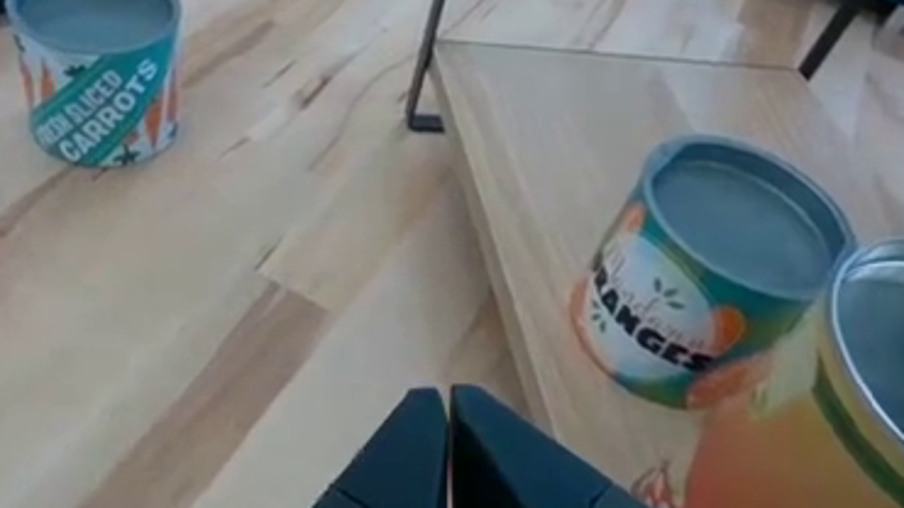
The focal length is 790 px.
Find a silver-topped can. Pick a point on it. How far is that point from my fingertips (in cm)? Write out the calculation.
Where the fingertips would meet: at (445, 422), depth ≈ 11.0 cm
Silver-topped can: at (89, 8), depth ≈ 31.3 cm
Forward = object depth - fingertip depth = 31.3 - 11.0 = 20.3 cm
Right of the fingertips ≈ -12.2 cm
Down from the fingertips ≈ -12.8 cm
Total distance = sqrt(forward^2 + right^2 + down^2) = sqrt(20.3^2 + (-12.2)^2 + (-12.8)^2) = 26.9 cm
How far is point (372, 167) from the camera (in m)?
0.361
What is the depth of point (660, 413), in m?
0.246
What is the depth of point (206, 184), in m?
0.336
